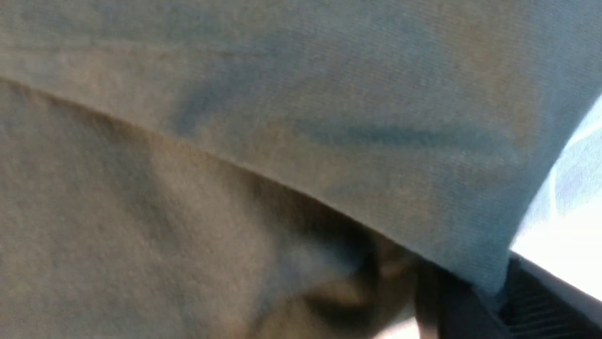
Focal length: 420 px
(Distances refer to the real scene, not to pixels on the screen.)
### How far would I have to move to get from the point at (443, 274) to the point at (455, 315) in a straight line?
1.4 centimetres.

### How much distance separates the camera from the point at (465, 290)?
[A] 9.4 centimetres [B] 5.0 centimetres [C] 17.7 centimetres
A

### I'd like the distance from the camera to the point at (443, 274).
[A] 9.9 centimetres [B] 4.5 centimetres
A

### So how far away from us is the point at (455, 315) in this picture?
[A] 3.5 centimetres [B] 5.5 centimetres [C] 8.6 centimetres [D] 2.2 centimetres
C

### How far is the point at (458, 301) located from the point at (465, 290)?
0.5 centimetres.

### Say the depth of the point at (449, 318).
[A] 8.6 centimetres [B] 4.3 centimetres
A

### How far is the point at (20, 92) from where the picture was taken?
[A] 8.3 centimetres [B] 13.5 centimetres [C] 21.8 centimetres [D] 35.2 centimetres
A

### If you measured straight from the point at (20, 92) to the point at (15, 109) with a ruler, what would you get?
0.3 centimetres.

